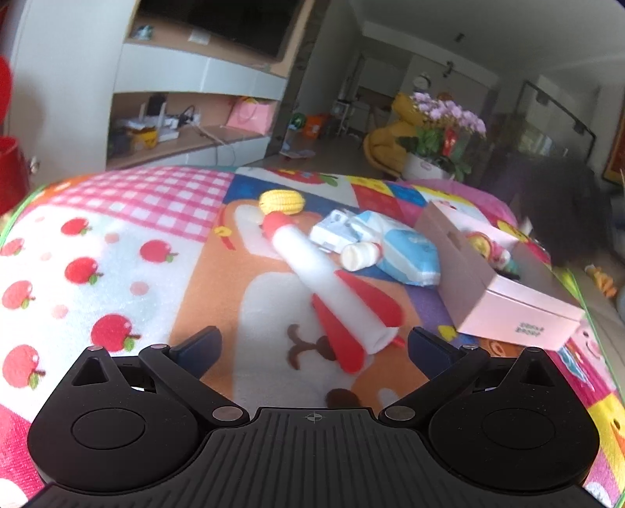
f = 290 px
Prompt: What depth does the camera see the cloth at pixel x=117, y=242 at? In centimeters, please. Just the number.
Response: 20.4

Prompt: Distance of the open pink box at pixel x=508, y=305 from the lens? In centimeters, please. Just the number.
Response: 22.9

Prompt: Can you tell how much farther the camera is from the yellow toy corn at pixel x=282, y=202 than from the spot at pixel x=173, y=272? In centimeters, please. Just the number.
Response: 11.5

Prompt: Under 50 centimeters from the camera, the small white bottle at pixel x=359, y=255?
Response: yes

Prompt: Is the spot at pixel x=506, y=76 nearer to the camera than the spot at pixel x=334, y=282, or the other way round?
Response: spot at pixel x=334, y=282

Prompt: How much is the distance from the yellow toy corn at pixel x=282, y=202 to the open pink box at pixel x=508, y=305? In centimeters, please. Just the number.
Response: 25.8

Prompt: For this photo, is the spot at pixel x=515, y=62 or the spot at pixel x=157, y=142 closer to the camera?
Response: spot at pixel x=157, y=142

